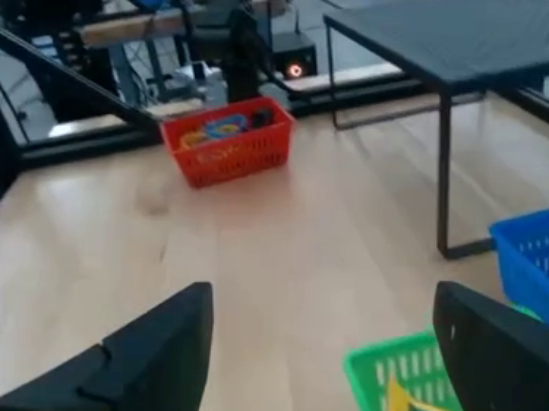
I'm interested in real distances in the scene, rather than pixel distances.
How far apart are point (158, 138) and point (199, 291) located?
0.65 meters

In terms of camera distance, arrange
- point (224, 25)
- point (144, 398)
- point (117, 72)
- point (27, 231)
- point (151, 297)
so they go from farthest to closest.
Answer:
point (117, 72) > point (224, 25) > point (27, 231) > point (151, 297) > point (144, 398)

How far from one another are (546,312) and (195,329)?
28.6cm

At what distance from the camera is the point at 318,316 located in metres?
0.37

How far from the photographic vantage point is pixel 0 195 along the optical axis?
65.6 centimetres

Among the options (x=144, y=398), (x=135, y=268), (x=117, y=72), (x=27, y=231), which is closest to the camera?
(x=144, y=398)

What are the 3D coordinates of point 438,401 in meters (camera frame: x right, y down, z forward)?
(0.098, 0.118, 0.278)

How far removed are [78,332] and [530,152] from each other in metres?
0.50

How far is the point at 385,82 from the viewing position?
757mm

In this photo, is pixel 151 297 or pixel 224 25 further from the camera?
pixel 224 25

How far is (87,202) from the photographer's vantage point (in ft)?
1.94

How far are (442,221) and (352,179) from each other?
0.564 feet

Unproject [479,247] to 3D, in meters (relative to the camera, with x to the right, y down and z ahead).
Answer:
(0.175, 0.036, 0.401)

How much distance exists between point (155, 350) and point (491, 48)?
0.38 meters

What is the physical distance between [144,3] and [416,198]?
5.822ft

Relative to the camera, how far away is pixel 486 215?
44.6 centimetres

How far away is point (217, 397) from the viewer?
1.037 ft

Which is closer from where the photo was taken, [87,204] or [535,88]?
[87,204]

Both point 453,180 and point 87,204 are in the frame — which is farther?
point 87,204

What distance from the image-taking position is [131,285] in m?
0.43

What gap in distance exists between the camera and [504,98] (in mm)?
673

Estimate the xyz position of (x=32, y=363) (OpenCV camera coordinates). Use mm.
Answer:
(-189, 124, 370)

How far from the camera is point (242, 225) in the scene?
1.616ft
